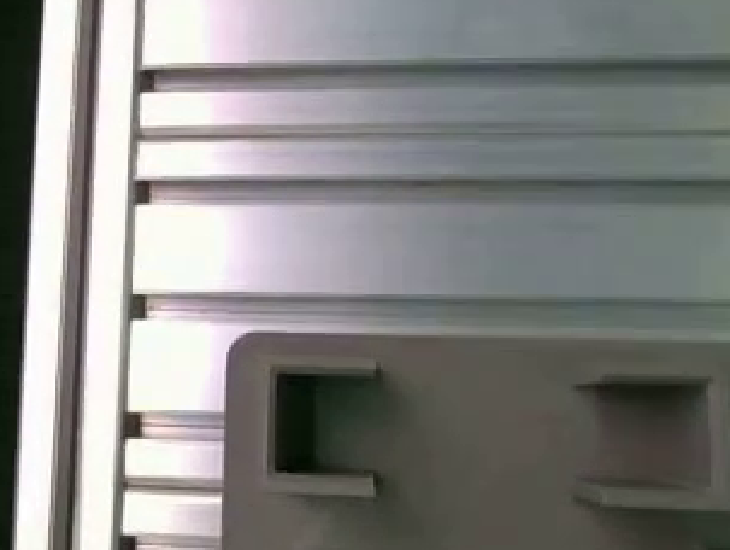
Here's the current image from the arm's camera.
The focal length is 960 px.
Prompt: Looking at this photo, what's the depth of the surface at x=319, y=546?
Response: 30.2 cm

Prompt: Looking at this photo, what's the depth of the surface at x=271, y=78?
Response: 31.3 cm

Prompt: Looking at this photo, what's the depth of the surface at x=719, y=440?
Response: 30.4 cm

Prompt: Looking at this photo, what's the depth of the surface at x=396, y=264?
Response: 31.2 cm

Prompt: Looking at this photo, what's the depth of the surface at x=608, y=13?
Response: 32.8 cm

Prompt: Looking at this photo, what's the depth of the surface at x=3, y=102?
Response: 114.5 cm

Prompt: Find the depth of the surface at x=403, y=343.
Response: 30.8 cm

